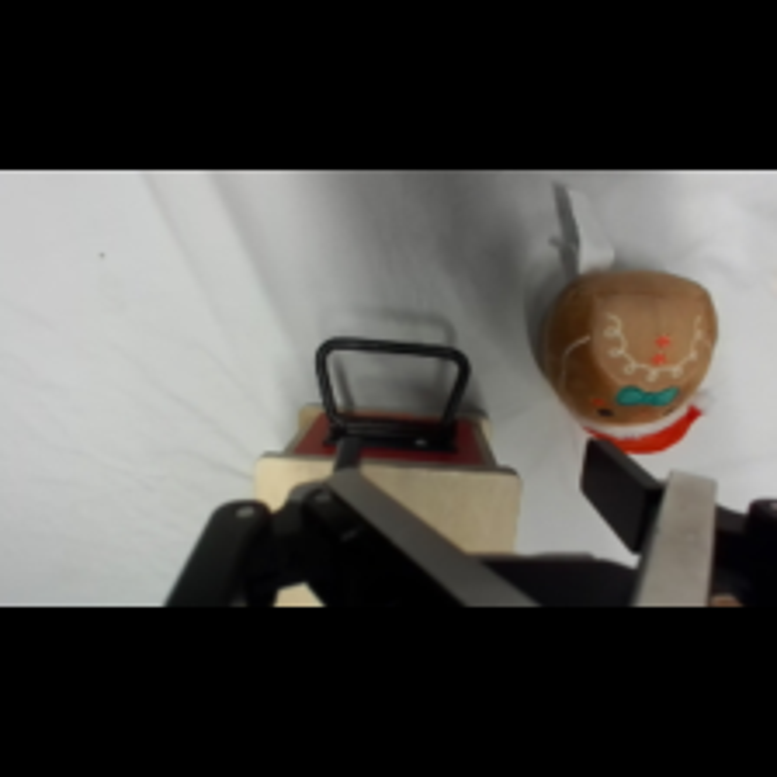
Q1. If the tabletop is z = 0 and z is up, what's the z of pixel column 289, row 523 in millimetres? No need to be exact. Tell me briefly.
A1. Its height is 235 millimeters.

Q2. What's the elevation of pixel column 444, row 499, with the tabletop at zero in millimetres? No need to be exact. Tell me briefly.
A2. It's 120 millimeters up.

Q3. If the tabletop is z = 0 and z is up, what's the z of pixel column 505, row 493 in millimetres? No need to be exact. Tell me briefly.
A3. It's 120 millimeters up.

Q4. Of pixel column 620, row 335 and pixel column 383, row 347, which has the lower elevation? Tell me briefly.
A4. Pixel column 383, row 347 is lower.

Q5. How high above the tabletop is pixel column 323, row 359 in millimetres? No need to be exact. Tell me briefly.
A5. Its height is 17 millimeters.

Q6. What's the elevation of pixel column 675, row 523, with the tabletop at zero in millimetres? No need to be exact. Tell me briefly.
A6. It's 243 millimeters up.

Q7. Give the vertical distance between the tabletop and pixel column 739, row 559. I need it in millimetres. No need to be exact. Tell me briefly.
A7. It's 234 millimeters up.

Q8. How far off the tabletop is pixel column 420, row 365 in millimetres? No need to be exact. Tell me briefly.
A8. Its height is 0 millimeters.

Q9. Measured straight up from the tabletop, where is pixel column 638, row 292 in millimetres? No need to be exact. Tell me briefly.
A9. It's 65 millimeters up.

